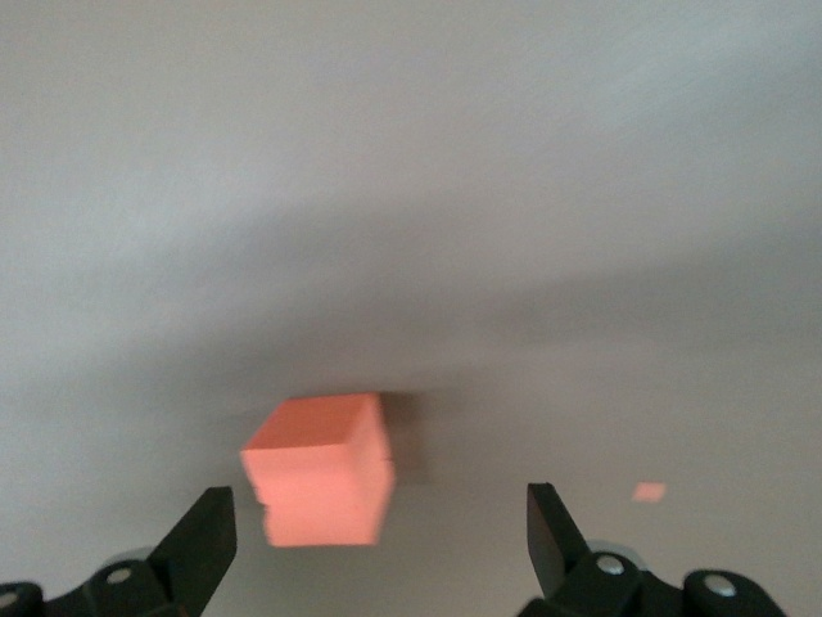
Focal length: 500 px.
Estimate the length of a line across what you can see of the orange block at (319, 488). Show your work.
Physical span ≈ 8.3 cm
Endpoints: (311, 398), (324, 545)
Span in pixels = √((324 − 311)² + (545 − 398)²) = 148 px
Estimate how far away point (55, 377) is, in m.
0.337
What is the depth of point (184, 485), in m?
0.352
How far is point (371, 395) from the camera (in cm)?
30.6
